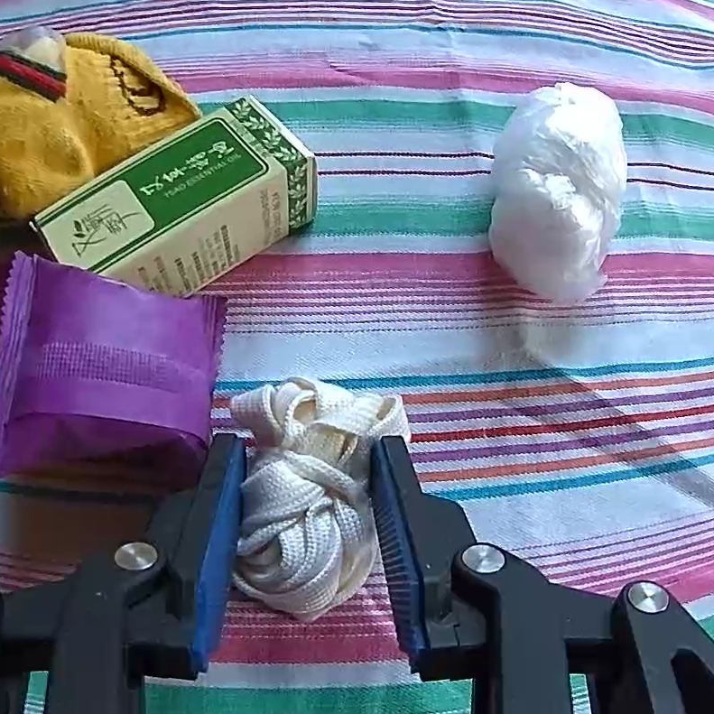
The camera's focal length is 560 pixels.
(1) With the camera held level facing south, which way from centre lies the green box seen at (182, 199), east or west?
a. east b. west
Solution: a.
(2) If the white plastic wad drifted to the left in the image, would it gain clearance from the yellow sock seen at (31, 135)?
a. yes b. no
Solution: b.
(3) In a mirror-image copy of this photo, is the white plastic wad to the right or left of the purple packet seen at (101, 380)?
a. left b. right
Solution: a.
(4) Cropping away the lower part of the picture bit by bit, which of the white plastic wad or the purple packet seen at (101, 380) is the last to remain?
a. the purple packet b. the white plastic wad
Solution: b.
